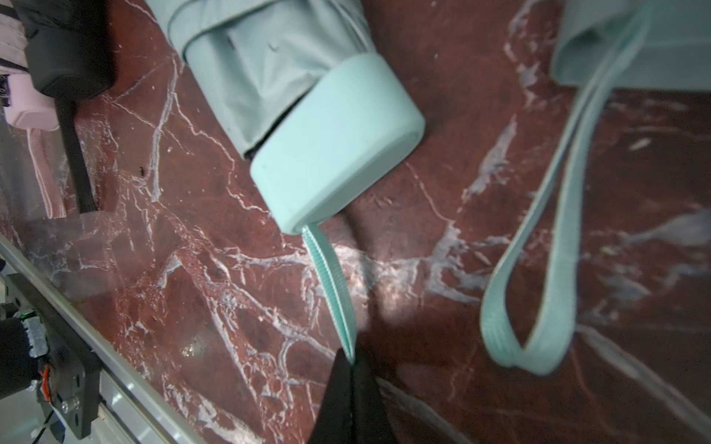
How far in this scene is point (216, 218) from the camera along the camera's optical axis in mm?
130

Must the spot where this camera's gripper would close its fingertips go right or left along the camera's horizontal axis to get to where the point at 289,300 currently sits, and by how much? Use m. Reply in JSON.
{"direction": "left", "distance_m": 0.028}

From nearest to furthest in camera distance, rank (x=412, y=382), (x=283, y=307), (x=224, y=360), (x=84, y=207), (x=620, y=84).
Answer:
1. (x=620, y=84)
2. (x=412, y=382)
3. (x=283, y=307)
4. (x=224, y=360)
5. (x=84, y=207)

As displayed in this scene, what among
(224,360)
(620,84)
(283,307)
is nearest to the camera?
(620,84)

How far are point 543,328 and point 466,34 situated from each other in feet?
0.272

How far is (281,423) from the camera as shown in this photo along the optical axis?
0.394 ft

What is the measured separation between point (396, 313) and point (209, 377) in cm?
12.3

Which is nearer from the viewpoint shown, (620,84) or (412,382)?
(620,84)

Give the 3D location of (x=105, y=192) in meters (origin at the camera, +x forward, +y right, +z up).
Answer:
(0.182, -0.179, 0.018)

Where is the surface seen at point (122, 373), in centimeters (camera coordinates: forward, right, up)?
(18.8, -17.2, -10.9)

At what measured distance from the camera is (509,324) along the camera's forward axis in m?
0.074

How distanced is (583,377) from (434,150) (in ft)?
0.237

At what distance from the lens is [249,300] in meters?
0.124

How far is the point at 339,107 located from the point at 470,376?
0.285 ft

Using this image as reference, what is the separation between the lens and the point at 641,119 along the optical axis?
0.060 m

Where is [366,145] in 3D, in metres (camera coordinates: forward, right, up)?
(0.063, 0.004, 0.017)

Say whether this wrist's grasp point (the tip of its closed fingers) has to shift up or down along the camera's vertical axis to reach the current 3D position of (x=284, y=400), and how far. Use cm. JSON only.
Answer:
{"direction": "down", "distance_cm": 3.0}

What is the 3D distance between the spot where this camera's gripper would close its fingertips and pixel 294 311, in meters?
0.032

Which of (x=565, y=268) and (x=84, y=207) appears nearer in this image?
(x=565, y=268)

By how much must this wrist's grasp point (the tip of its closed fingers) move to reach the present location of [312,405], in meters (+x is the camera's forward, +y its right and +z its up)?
(0.016, -0.017, -0.027)

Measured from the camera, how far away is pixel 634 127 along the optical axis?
0.197ft

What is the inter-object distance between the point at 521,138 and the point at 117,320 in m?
0.272

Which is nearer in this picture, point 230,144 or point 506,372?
point 506,372

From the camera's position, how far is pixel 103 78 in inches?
6.21

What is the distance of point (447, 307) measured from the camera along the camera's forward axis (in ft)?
0.270

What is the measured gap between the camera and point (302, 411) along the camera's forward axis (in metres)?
0.114

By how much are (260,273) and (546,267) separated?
0.110m
